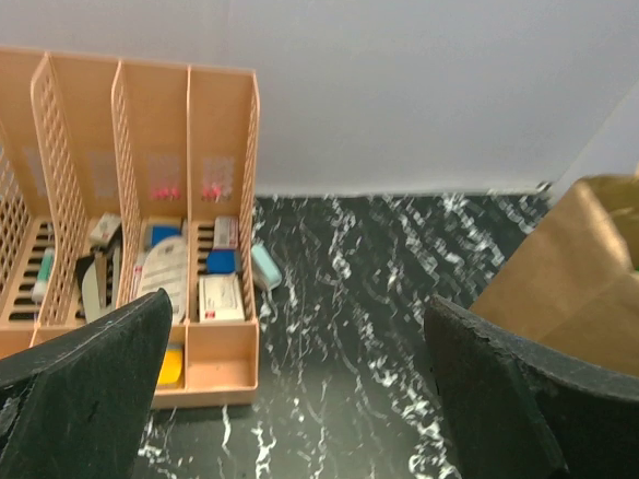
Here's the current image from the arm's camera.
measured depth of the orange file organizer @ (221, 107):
56.4 centimeters
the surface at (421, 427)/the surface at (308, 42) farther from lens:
the surface at (308, 42)
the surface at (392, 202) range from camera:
86.6 centimeters
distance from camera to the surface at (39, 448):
7.4 centimeters
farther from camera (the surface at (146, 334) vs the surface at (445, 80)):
the surface at (445, 80)
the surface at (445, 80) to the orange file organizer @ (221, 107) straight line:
41.3 centimeters
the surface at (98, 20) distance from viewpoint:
55.5 centimeters
